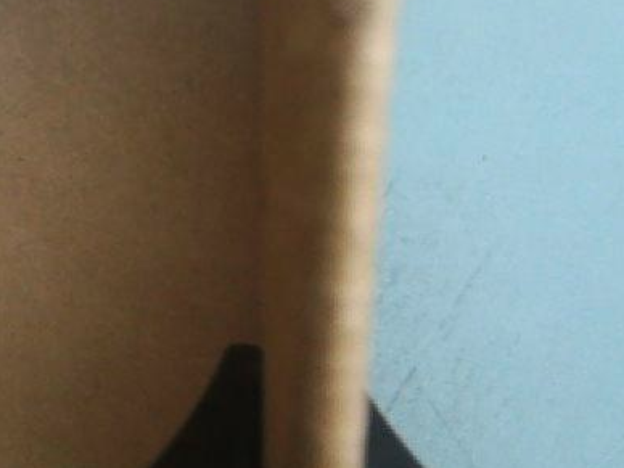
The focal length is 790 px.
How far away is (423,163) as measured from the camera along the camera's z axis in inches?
12.39

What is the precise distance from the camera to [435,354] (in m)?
0.305

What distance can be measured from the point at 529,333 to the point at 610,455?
0.053 m

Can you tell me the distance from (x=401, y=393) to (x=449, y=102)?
11.6 centimetres

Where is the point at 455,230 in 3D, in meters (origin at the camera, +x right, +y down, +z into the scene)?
(0.056, -0.001, 0.313)

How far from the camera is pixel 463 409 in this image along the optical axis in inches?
11.97

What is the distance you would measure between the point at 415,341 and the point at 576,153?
101mm

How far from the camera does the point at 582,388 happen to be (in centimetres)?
31.2

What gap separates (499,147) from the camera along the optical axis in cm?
32.0

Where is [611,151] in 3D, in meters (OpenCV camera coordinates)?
(0.121, -0.033, 0.327)

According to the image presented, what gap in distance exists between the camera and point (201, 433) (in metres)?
0.093

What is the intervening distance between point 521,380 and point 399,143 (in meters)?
0.101

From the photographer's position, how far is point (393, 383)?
30.1cm

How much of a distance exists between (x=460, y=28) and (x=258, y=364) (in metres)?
0.245

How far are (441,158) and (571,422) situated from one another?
4.36 inches

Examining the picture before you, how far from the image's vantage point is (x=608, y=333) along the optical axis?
0.317 meters

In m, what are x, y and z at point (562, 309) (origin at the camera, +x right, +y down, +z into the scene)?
(0.096, 0.029, 0.315)

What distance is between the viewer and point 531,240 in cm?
31.7
